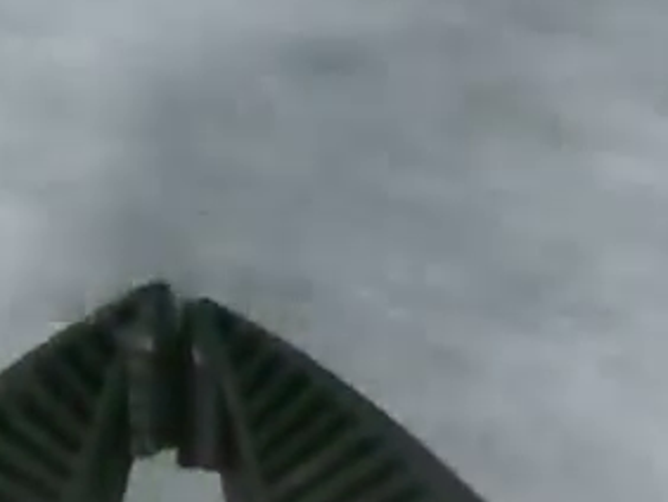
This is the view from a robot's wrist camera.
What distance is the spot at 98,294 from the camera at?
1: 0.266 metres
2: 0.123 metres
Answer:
2: 0.123 metres
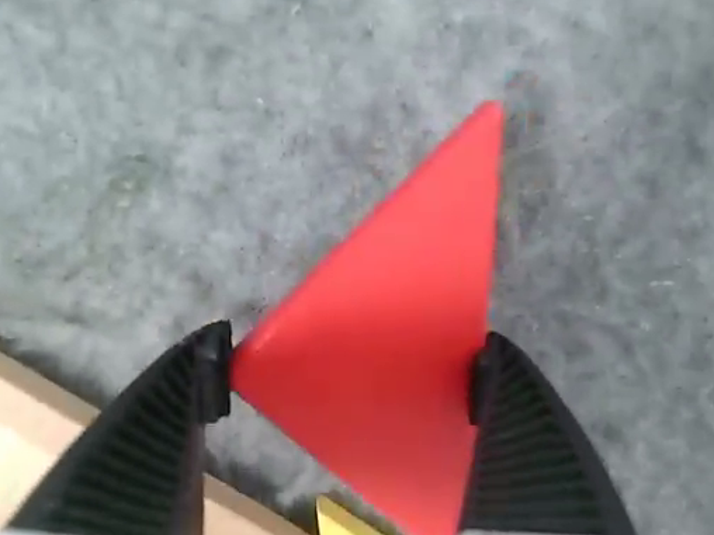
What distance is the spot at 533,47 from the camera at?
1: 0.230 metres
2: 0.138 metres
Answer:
2: 0.138 metres
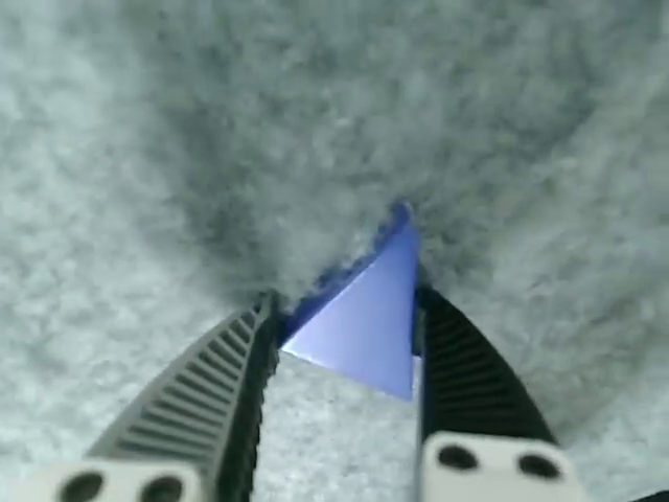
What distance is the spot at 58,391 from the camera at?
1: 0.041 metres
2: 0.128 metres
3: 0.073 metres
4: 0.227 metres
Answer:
2: 0.128 metres
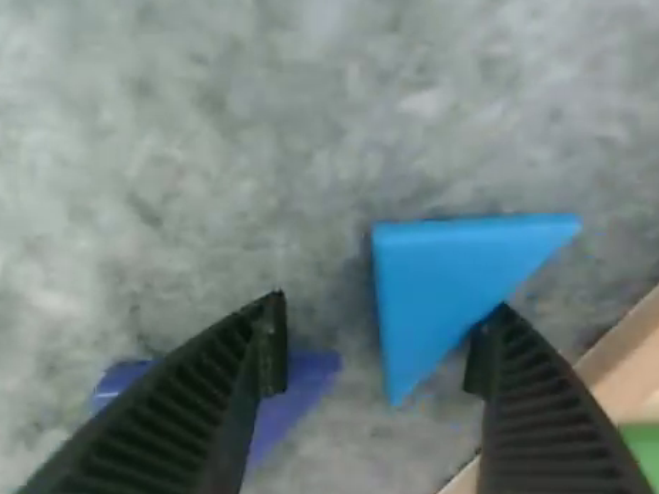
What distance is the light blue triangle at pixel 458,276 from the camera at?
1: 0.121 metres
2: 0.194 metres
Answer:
1: 0.121 metres
